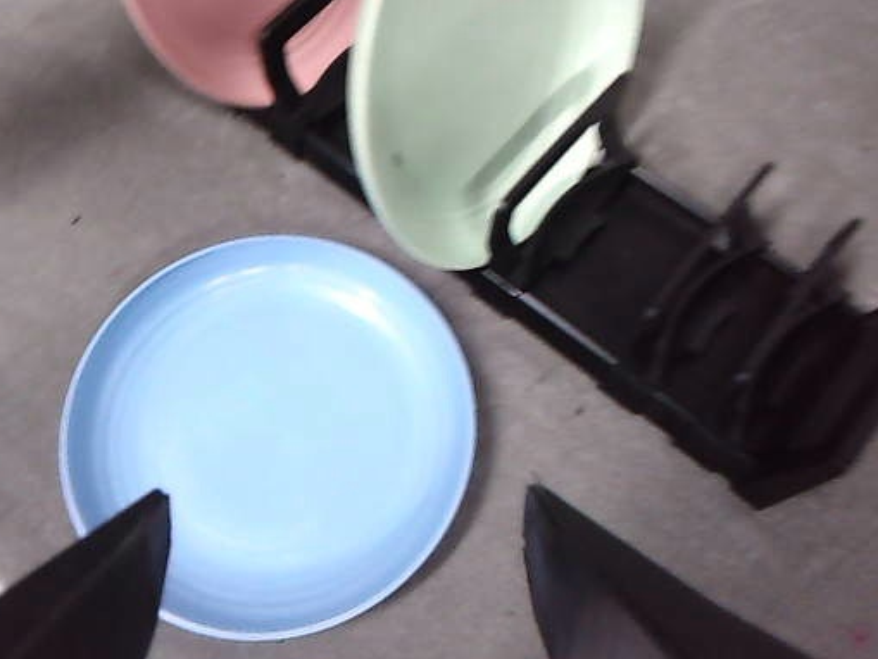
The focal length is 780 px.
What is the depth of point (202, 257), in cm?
41.4
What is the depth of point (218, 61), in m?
0.43
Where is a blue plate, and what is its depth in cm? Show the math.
Pixel: (275, 382)
Edges: (133, 292), (409, 575)
Span in the image = √((409 - 133)² + (575 - 292)²) = 395 px
Actual span ≈ 19.8 cm
Depth = focal length · actual span / span in the image = 780 · 19.8 / 395 = 39.1 cm
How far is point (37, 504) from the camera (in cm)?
39.1
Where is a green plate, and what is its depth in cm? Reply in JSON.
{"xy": [497, 23], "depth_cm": 38.0}
